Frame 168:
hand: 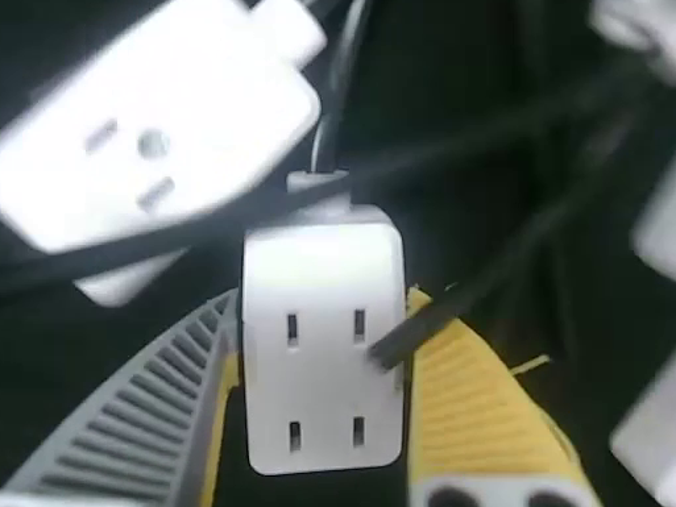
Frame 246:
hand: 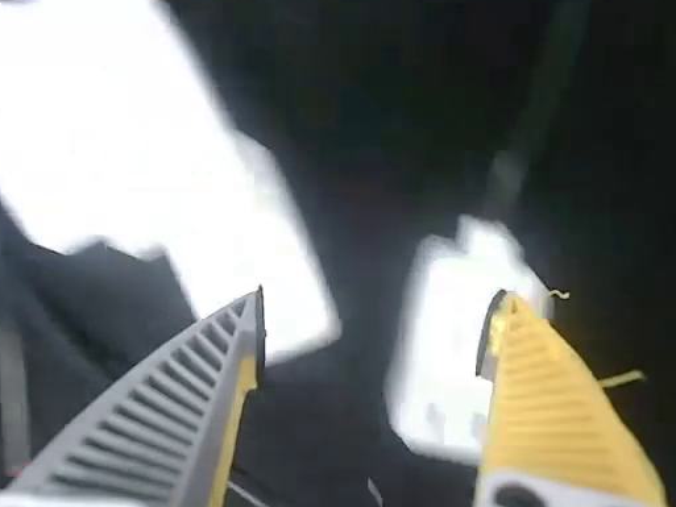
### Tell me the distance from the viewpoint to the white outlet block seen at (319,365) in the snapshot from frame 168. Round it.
12 cm from the camera.

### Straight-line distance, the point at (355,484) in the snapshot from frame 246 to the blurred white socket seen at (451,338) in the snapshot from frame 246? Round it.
Just about 5 cm.

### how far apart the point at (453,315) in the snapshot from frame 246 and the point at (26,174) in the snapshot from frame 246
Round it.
Around 12 cm.

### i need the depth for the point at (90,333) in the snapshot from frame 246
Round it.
Estimated at 16 cm.

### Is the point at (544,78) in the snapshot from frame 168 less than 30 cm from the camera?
yes

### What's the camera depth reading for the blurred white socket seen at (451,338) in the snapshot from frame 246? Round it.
About 17 cm from the camera.

